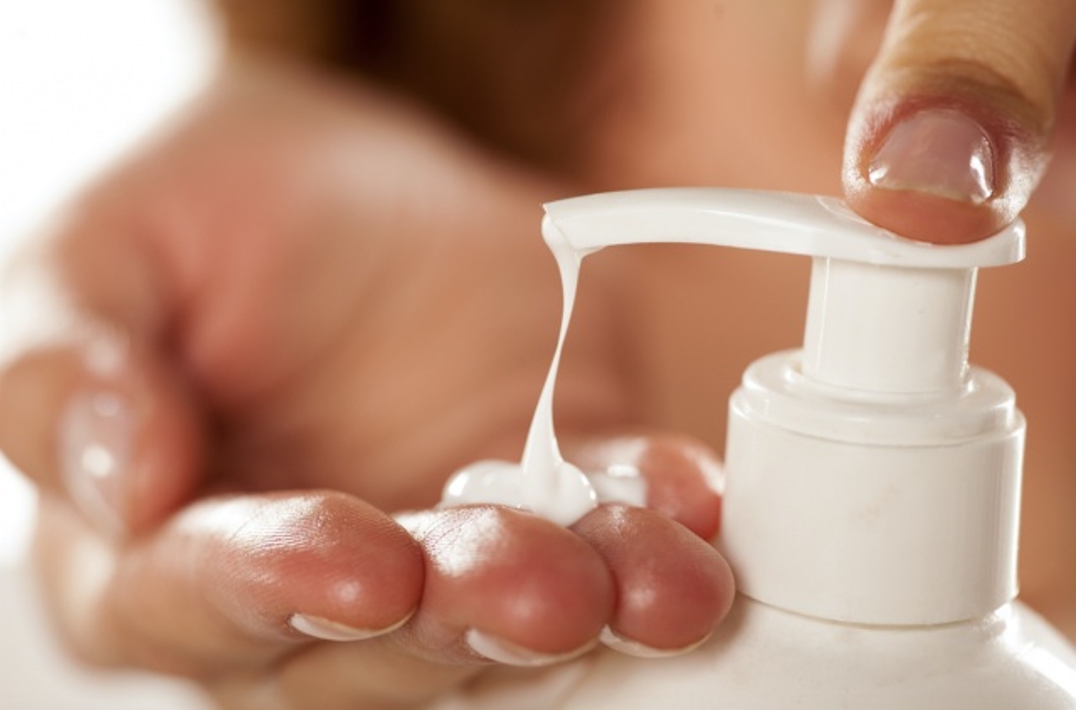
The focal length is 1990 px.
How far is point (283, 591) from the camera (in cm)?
19.7
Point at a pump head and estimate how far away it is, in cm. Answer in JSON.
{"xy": [853, 411], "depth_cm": 19.3}
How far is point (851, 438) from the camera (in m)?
0.19
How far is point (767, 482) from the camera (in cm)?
19.9
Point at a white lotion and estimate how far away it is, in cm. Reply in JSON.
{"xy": [543, 451], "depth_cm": 20.6}
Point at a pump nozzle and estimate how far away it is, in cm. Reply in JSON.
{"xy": [849, 283], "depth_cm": 19.3}
